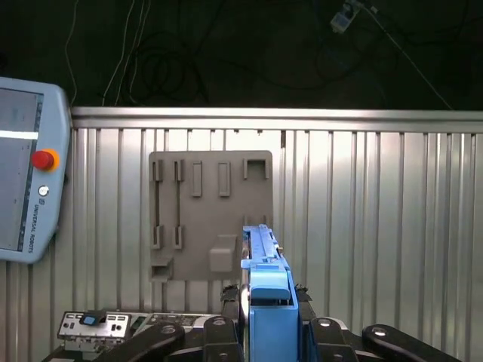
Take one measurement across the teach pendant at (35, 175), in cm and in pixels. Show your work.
Actual span ~ 29.1 cm
Endpoints: (35, 81), (35, 261)
Span in the image = 261 - 81 = 180 px
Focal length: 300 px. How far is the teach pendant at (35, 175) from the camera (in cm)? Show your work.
Distance from the camera = focal length * actual span / span in the image = 300 * 29.1 / 180 = 48.5 cm
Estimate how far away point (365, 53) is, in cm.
131.3
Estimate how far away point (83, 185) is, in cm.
51.1
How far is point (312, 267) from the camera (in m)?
0.50
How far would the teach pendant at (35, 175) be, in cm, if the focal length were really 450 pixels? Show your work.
Distance from the camera = focal length * actual span / span in the image = 450 * 29.1 / 180 = 72.8 cm
